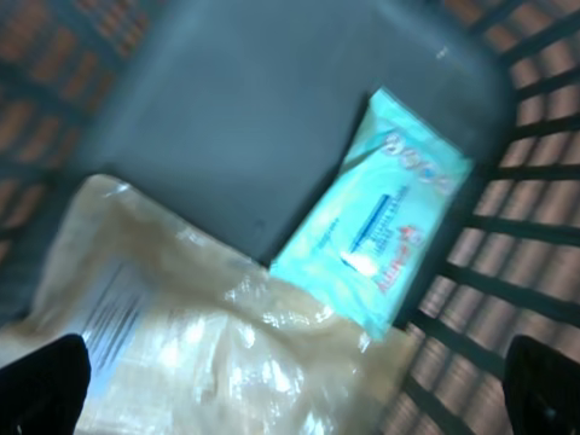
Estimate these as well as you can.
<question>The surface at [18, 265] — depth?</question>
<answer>214 mm.</answer>
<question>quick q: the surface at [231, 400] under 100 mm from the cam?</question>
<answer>No.</answer>
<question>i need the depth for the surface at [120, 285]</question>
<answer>219 mm.</answer>
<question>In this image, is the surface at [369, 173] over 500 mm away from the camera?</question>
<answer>No.</answer>
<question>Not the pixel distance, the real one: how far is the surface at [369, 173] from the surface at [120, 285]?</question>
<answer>160 mm.</answer>
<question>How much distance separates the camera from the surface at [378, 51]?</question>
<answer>246 mm.</answer>
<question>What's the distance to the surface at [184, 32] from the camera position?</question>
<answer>232 mm.</answer>
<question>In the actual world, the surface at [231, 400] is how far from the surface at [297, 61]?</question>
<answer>205 mm.</answer>
